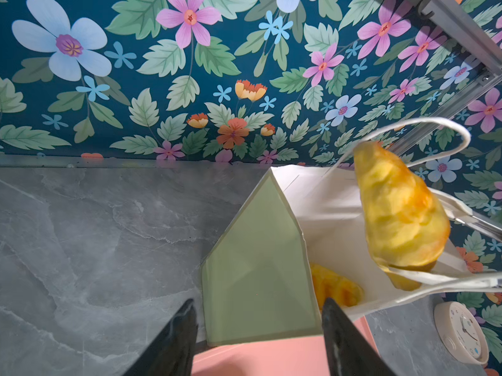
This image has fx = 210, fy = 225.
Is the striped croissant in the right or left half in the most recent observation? Right.
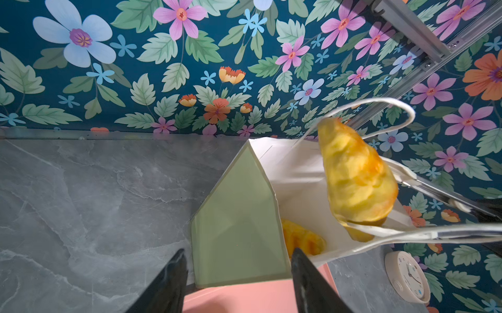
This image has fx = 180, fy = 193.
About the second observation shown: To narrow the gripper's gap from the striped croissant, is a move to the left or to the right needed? Right.
